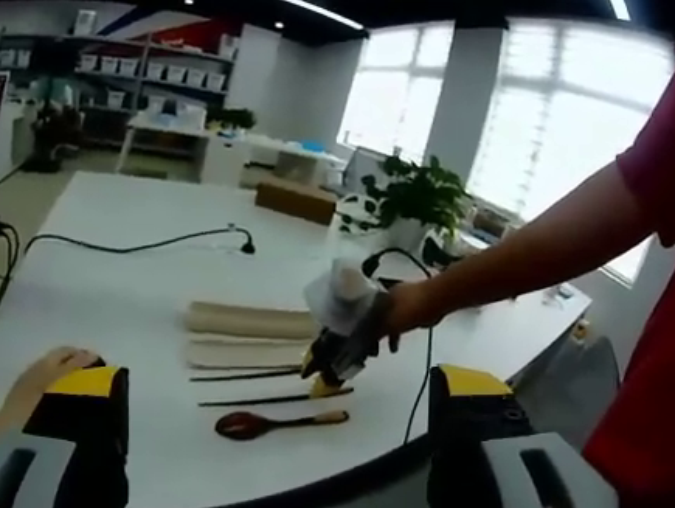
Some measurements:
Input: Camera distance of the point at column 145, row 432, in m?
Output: 0.29 m
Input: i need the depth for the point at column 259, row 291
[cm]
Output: 67 cm
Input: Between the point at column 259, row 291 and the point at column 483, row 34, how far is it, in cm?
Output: 335 cm
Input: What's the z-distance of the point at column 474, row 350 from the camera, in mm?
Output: 699 mm
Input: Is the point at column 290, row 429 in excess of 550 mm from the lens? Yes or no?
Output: no
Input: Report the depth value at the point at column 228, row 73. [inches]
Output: 191 in
